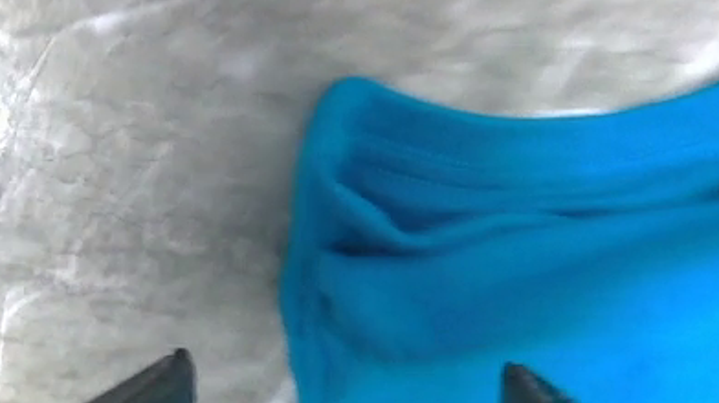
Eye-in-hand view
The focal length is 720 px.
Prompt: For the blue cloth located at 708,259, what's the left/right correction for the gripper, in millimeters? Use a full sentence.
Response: The horizontal offset in the image from the tool tip to the blue cloth located at 708,259 is 111 millimeters to the right.

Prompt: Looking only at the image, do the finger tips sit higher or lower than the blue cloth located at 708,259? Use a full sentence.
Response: In the image, the finger tips appear lower than the blue cloth located at 708,259.

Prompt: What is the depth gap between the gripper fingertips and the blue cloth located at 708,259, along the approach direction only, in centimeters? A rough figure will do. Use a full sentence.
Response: The approach depth from the fingertips to the blue cloth located at 708,259 is about 7 centimeters.

